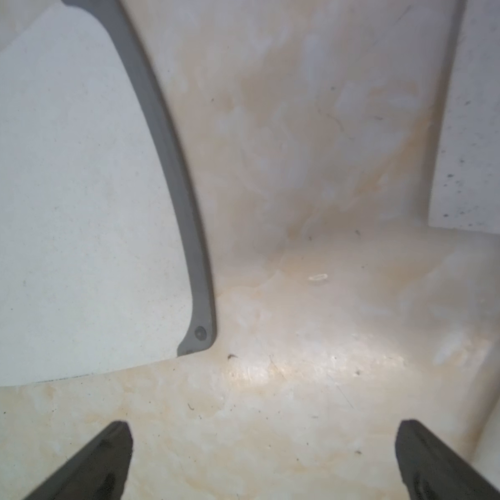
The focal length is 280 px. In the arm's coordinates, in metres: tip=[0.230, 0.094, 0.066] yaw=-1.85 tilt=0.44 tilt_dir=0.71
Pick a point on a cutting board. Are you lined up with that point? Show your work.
Cutting board: at (38, 230)
Going straight down, the gripper lands at: (303, 339)
Gap right in the picture ≈ -0.193 m
Gap up in the picture ≈ 0.042 m
Picture right, in the arm's axes = (cos(yaw), sin(yaw)) = (cos(-1.85), sin(-1.85)) = (-0.276, -0.961)
Picture up, in the arm's axes = (-sin(yaw), cos(yaw)) = (0.961, -0.276)
Move = gap right × picture right + gap up × picture up = -0.193 × (-0.276, -0.961) + 0.042 × (0.961, -0.276) = (0.094, 0.174) m
Target = tip + move = (0.230, 0.094) + (0.094, 0.174) = (0.324, 0.268) m
Distance to move = √(0.094² + 0.174²) = 0.198 m
Lined up (within 0.02 m)? 0.198 ≥ 0.02, so no
